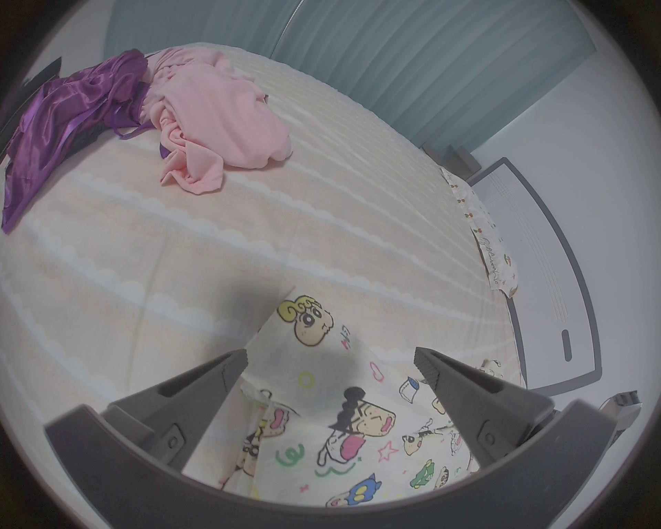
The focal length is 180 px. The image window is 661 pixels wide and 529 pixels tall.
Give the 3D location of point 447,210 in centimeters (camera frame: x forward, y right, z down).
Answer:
(58.0, 44.2, -20.2)

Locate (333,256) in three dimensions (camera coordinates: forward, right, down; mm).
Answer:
(203, 5, -9)

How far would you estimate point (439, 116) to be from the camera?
3.191 feet

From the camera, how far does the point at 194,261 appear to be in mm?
127

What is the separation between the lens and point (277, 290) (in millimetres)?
156

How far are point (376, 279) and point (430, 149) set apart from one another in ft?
5.347

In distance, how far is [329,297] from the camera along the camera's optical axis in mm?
179

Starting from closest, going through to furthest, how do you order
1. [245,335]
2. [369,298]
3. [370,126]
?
[245,335] < [369,298] < [370,126]

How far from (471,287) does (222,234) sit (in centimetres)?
56.3

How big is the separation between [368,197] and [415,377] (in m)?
0.291

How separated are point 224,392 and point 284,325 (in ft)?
0.197

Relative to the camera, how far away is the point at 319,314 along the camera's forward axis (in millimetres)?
142

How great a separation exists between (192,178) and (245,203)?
62 millimetres

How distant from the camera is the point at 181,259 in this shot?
4.79 inches

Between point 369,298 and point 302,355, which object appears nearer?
point 302,355

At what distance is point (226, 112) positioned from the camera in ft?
0.437

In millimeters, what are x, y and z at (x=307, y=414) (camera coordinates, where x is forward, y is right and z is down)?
(98, -14, 101)

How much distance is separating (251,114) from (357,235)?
19.9 centimetres

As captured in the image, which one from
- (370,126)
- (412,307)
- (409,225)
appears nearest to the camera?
(412,307)

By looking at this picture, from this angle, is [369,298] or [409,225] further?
[409,225]

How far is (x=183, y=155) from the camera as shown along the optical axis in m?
0.122

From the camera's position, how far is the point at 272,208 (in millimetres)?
189

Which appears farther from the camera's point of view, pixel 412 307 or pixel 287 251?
pixel 412 307
